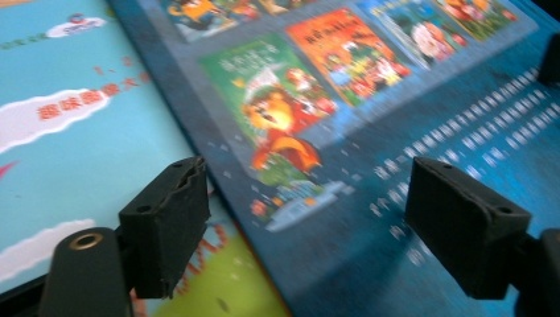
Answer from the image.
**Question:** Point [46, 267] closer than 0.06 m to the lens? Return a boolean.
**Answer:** False

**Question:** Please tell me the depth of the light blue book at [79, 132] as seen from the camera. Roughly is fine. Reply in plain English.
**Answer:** Looking through the camera, the light blue book at [79, 132] is about 0.11 m away.

